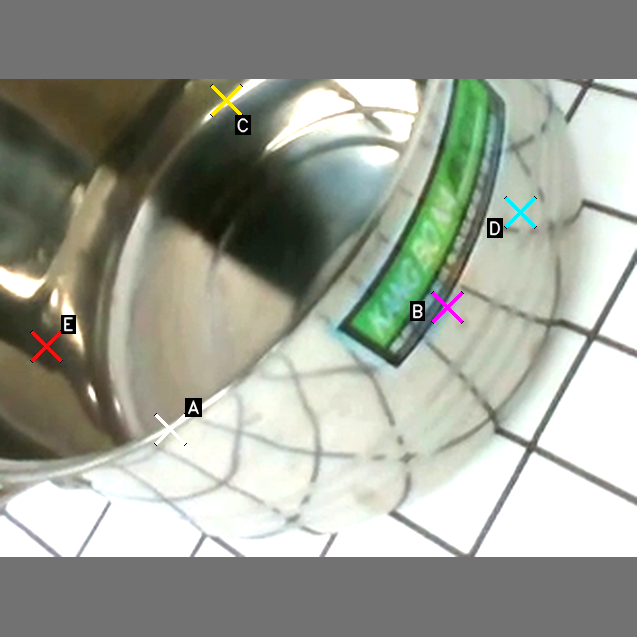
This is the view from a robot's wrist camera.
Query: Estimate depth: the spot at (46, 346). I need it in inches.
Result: 18.2 inches
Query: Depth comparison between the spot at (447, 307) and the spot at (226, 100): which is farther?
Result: The spot at (226, 100)
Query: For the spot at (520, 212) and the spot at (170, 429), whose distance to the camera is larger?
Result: The spot at (520, 212)
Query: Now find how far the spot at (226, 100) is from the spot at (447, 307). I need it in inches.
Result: 7.0 inches
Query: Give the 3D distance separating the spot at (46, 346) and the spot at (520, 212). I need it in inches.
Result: 7.6 inches
